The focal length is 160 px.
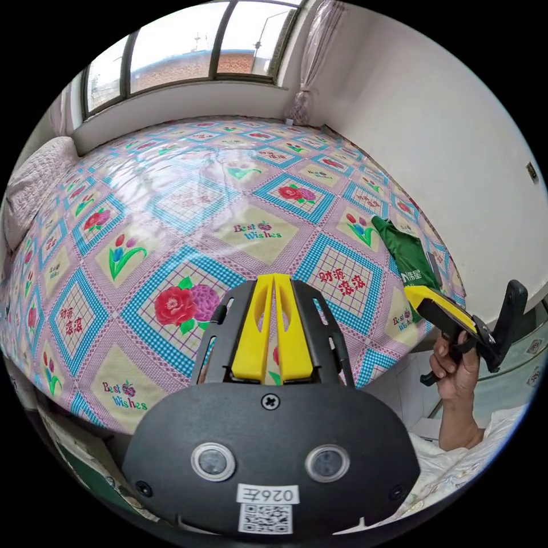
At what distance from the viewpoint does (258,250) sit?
42.9cm

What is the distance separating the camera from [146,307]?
0.991 ft

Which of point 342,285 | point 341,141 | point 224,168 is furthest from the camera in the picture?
point 341,141

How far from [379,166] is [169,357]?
5.809 ft

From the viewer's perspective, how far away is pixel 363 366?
1.165 feet

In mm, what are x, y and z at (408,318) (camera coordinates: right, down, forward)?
(478, 144, 456)

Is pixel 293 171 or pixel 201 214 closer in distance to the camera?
pixel 201 214

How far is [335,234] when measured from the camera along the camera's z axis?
52.9 cm

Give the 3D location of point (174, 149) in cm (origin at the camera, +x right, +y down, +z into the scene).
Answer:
(-60.5, -76.4, 64.9)

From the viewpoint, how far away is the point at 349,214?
60.0 centimetres

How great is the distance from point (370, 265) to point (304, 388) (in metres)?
0.550

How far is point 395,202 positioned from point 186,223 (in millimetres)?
1190

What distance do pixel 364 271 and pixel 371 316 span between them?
149 mm

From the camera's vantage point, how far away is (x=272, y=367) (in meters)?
0.297

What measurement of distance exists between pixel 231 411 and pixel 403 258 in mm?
735

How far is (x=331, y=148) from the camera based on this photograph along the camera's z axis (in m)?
1.056

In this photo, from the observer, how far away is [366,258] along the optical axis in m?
0.509

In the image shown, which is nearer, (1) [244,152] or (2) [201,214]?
(2) [201,214]

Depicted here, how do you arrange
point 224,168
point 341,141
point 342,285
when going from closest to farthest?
1. point 342,285
2. point 224,168
3. point 341,141

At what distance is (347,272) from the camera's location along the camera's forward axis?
1.517 feet

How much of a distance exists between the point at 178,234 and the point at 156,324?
10.15 inches

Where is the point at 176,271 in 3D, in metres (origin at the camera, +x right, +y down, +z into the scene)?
(-0.249, -0.018, 0.357)

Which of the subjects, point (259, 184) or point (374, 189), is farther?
point (374, 189)
